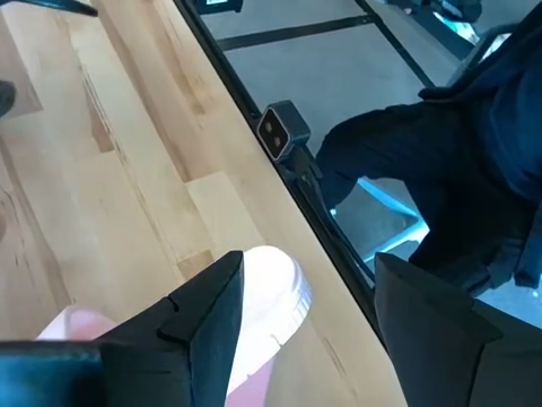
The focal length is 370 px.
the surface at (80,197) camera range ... 32.4 centimeters.
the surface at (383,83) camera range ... 180.2 centimeters.
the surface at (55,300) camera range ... 28.4 centimeters.
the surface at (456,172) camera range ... 77.2 centimeters.
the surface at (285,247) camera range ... 35.3 centimeters.
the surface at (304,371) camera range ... 30.8 centimeters.
